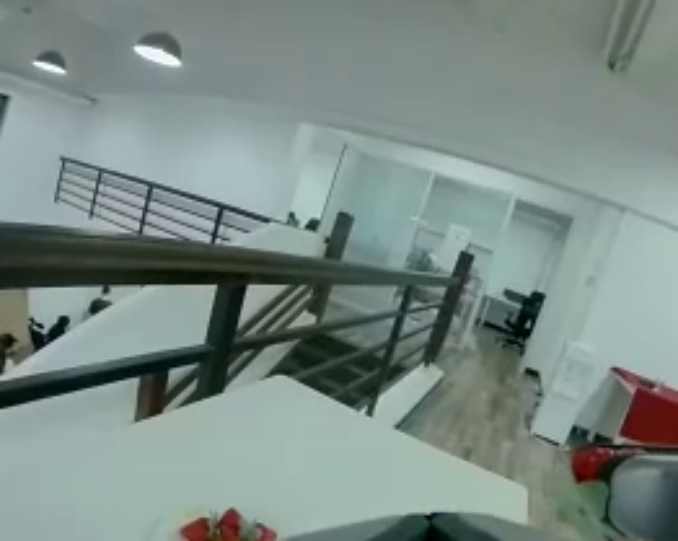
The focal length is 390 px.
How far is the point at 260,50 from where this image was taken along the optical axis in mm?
4593

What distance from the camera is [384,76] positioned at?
3.97 meters

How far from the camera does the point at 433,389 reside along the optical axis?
3242 mm

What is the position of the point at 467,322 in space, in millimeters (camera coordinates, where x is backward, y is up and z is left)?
(-5382, -735, -1840)

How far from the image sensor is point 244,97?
4.68m

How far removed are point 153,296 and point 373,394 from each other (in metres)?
1.51

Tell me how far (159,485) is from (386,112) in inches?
159.56

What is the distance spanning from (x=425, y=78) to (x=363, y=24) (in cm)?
102.3

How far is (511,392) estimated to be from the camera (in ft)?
12.67

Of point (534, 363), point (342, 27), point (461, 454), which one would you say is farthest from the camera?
point (534, 363)

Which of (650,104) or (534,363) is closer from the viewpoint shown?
(650,104)

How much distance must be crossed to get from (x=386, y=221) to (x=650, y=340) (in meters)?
3.92

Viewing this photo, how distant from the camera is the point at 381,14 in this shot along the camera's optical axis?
3969 mm

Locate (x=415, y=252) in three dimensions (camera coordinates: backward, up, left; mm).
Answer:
(-5629, 279, -1099)

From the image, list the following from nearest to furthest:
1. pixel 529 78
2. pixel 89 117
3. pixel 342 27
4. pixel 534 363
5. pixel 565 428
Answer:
pixel 565 428, pixel 529 78, pixel 342 27, pixel 534 363, pixel 89 117

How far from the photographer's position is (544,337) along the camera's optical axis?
15.672 ft

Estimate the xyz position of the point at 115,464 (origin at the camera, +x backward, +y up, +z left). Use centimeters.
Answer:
(-46.1, -24.2, 30.6)

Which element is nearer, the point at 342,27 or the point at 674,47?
the point at 674,47

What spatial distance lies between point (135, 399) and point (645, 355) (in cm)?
411.1

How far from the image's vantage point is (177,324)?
261.2 centimetres

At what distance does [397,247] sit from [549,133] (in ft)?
9.47

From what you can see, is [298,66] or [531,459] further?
[298,66]

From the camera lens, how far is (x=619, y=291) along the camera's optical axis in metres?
2.94
